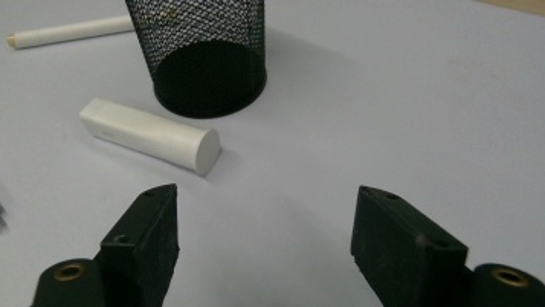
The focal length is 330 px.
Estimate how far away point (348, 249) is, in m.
0.16
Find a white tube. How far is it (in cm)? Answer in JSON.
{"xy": [182, 144], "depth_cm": 18.2}
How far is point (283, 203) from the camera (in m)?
0.18
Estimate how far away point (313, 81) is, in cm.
23.7
